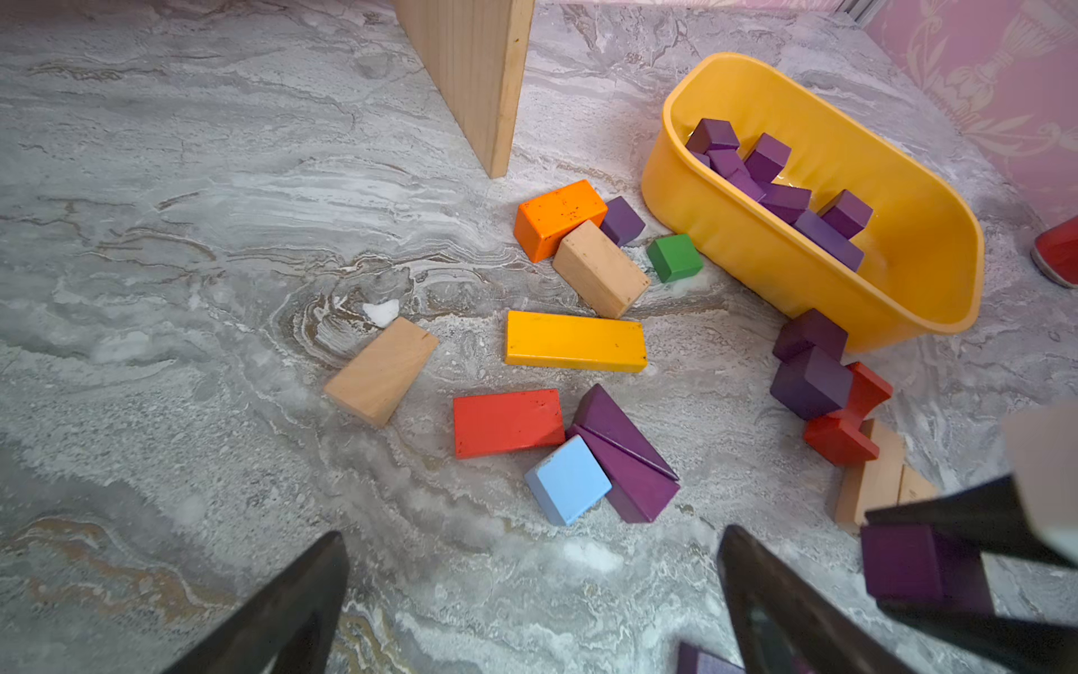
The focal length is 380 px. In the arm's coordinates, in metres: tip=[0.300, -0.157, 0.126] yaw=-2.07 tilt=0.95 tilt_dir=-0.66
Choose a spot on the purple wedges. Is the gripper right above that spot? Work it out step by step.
Purple wedges: pixel (639, 493)
Going straight down, the gripper lands at: (487, 540)
Gap right in the image ≈ 0.072 m
Gap up in the image ≈ 0.020 m
Image right, in the arm's axes = (cos(yaw), sin(yaw)) = (cos(-2.07), sin(-2.07)) = (-0.479, -0.878)
Image up, in the arm's axes = (-sin(yaw), cos(yaw)) = (0.878, -0.479)
Move = gap right * image right + gap up * image up = 0.072 * (-0.479, -0.878) + 0.020 * (0.878, -0.479) = (-0.017, -0.073) m
New position = tip + move = (0.300, -0.157) + (-0.017, -0.073) = (0.283, -0.230) m
Distance to move = sqrt((-0.017)^2 + (-0.073)^2) = 0.075 m
Lined up (within 0.02 m)? 0.075 >= 0.02, so no
